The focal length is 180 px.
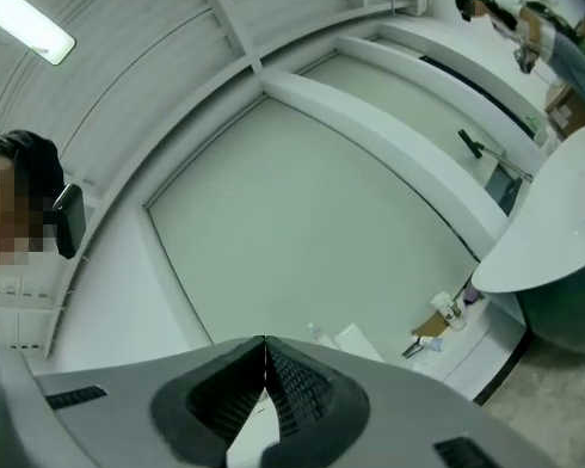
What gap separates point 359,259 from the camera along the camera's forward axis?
0.480 m

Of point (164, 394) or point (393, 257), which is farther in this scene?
point (393, 257)

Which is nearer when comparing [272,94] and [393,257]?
[393,257]

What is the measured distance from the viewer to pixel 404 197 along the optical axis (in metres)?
0.503

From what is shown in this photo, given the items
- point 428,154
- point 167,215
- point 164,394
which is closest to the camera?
point 164,394

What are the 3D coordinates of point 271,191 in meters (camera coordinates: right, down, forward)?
(-0.067, -0.140, 0.587)

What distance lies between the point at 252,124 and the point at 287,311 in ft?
2.378

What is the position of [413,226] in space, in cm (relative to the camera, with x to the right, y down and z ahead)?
(34.0, -2.6, 47.1)

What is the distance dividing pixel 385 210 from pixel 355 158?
0.662 ft

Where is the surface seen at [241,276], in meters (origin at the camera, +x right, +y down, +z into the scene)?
(-0.152, 0.128, 0.522)

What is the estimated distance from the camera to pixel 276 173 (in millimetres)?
604

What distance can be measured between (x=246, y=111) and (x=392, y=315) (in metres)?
0.936

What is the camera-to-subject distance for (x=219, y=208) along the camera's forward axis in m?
0.605

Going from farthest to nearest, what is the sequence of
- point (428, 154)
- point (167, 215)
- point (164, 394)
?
point (167, 215)
point (428, 154)
point (164, 394)

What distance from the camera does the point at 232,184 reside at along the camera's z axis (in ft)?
2.045

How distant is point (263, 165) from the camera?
62.3 centimetres

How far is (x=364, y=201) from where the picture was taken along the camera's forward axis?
52.4 cm

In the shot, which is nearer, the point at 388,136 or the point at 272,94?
the point at 388,136

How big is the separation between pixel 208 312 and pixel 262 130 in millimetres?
703

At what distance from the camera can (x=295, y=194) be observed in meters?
0.570

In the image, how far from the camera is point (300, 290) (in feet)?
1.590

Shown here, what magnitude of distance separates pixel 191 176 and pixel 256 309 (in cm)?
59.5

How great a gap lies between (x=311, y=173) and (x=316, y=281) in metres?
0.338
